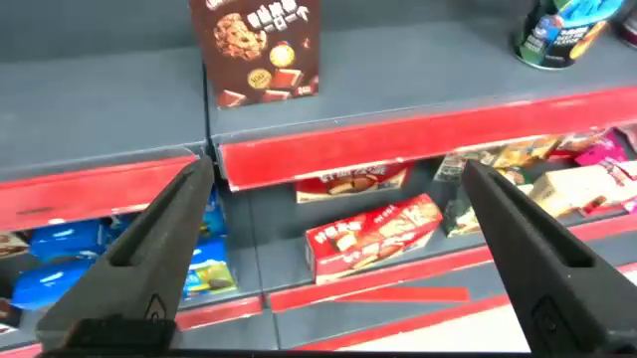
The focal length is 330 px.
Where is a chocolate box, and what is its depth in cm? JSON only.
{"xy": [260, 34], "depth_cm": 27.4}
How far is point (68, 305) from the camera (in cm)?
6.5
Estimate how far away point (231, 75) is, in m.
0.296
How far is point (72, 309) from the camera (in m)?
0.064
